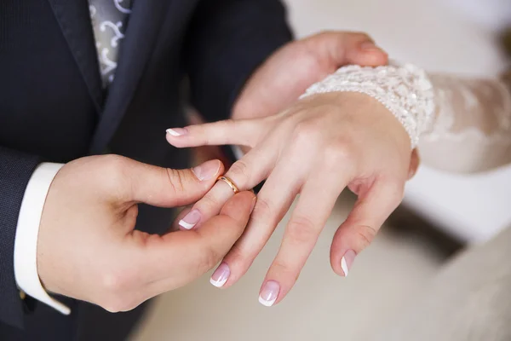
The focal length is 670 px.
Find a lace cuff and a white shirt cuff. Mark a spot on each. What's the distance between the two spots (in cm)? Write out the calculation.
Lace cuff: at (388, 92), depth ≈ 47.3 cm
White shirt cuff: at (31, 236), depth ≈ 37.3 cm
Offset across the image ≈ 23.8 cm
Depth offset = 47.3 - 37.3 = 10.0 cm
Distance = √(offset across the image² + depth offset²) = √(23.8² + 10.0²) = 25.8 cm
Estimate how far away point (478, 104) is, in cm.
58.0
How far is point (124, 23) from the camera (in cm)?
44.6
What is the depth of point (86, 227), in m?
0.366
